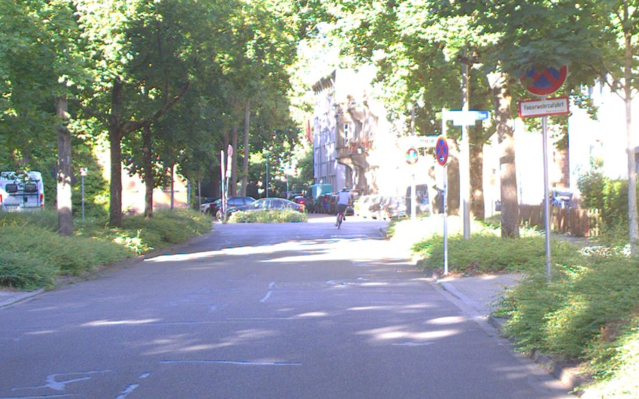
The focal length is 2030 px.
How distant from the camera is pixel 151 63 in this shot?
6035cm

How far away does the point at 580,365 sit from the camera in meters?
17.3

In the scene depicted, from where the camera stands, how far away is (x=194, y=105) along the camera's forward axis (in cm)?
6467

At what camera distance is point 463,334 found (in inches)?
869

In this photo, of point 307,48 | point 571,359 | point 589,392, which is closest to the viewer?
point 589,392

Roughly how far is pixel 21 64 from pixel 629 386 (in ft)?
83.5

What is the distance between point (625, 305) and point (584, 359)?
1.91ft

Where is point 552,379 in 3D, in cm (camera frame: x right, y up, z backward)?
(195, -150, -1687)

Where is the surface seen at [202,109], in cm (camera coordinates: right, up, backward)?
(-410, 312, -7113)

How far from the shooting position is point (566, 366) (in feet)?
57.6

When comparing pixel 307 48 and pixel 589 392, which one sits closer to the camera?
pixel 589 392

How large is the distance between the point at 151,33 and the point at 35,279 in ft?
81.1

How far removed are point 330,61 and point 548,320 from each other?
129 feet

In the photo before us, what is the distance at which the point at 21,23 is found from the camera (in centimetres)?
3842

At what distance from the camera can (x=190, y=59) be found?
59.4 meters

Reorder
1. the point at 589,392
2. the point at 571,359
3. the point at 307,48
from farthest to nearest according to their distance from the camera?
the point at 307,48
the point at 571,359
the point at 589,392

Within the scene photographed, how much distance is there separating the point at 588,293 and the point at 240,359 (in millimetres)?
3424

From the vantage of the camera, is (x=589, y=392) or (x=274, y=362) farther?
(x=274, y=362)

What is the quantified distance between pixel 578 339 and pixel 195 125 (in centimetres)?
5290

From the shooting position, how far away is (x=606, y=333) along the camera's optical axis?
57.2 ft

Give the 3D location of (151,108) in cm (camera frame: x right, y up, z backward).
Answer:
(-499, 269, -6047)

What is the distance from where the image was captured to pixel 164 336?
22.3 meters
